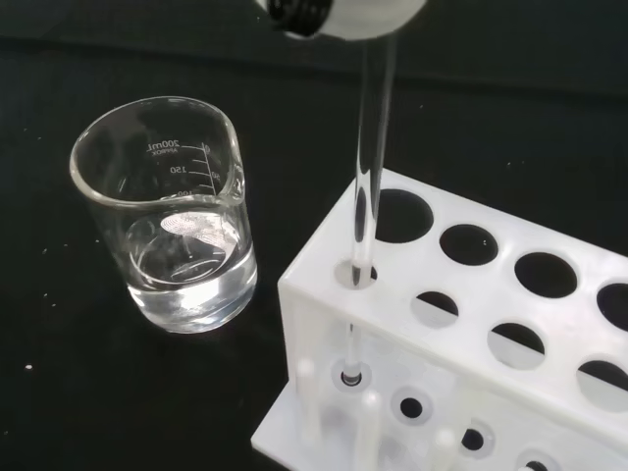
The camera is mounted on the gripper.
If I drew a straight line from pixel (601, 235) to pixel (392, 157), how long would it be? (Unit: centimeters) about 12.9 centimeters
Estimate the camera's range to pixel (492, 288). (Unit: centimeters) about 20.9 centimeters
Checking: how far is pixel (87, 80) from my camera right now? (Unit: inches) about 17.3 inches
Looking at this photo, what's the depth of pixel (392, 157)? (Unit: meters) about 0.380 meters
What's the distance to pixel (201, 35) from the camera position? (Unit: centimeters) about 47.1 centimeters
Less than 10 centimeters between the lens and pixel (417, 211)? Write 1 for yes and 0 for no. 0
